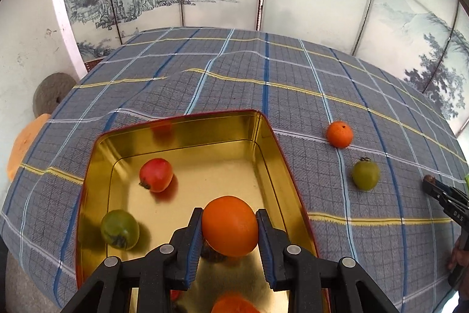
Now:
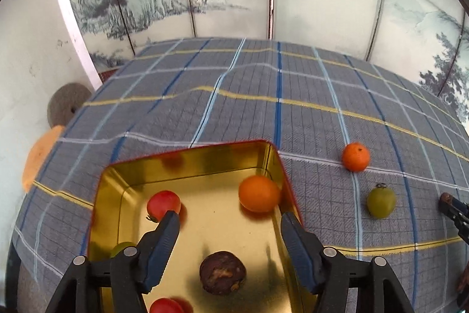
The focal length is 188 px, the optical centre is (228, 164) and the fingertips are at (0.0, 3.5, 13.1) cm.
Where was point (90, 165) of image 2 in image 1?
[81, 141]
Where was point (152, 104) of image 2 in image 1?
[143, 84]
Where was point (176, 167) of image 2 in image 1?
[168, 137]
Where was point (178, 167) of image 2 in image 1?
[171, 138]
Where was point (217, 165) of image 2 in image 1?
[208, 137]
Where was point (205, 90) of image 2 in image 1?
[196, 72]
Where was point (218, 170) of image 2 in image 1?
[209, 142]
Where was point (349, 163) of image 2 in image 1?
[333, 138]
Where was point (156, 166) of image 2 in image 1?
[150, 135]
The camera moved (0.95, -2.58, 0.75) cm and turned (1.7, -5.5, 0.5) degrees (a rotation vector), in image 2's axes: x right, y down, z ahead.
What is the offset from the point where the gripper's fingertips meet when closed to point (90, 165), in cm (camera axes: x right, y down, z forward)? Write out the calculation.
Same point in image 1: (81, 141)
Lens distortion: too large to triangulate
Depth by eye: about 20.6 cm
Right of the camera: about -18.8 cm
Down from the camera: about 0.2 cm
From the fingertips = (right, down, depth) - fingertips = (-18.8, 0.2, 20.6) - (0.0, 3.5, 13.1) = (-18.8, -3.3, 7.5) cm
Would the fingertips close on that exact spot? no
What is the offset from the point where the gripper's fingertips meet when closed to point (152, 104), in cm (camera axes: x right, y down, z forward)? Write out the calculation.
Same point in image 1: (143, 84)
Lens distortion: too large to triangulate
Depth by eye: about 29.5 cm
Right of the camera: about -13.3 cm
Down from the camera: about -10.4 cm
From the fingertips = (right, down, depth) - fingertips = (-13.3, -10.4, 29.5) - (0.0, 3.5, 13.1) = (-13.3, -13.9, 16.4) cm
Would the fingertips close on that exact spot? no
